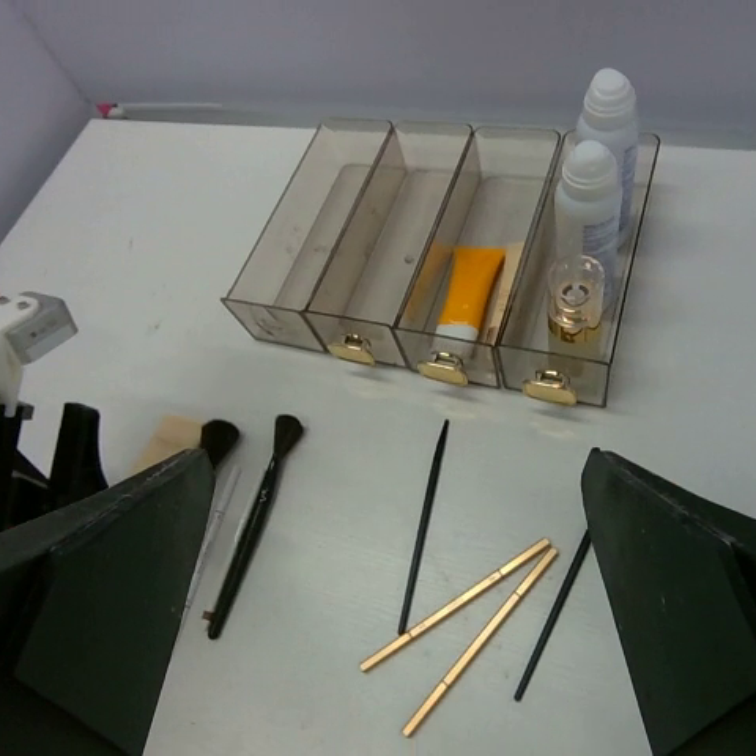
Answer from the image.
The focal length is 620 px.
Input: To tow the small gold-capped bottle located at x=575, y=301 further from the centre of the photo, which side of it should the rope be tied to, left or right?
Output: Right
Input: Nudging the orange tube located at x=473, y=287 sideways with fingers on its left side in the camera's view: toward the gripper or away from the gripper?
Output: Away from the gripper
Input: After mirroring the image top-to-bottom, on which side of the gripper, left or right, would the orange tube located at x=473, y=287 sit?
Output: Right
